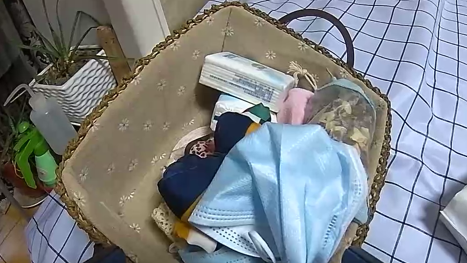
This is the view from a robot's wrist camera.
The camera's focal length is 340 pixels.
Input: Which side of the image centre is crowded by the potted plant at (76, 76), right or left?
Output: left
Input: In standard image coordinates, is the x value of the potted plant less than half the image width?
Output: yes
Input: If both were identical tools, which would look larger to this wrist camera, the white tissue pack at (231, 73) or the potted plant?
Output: the white tissue pack
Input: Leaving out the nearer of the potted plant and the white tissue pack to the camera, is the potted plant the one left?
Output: yes
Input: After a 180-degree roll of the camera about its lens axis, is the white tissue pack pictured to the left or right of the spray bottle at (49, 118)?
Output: left
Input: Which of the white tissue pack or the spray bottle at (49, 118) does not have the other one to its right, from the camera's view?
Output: the white tissue pack
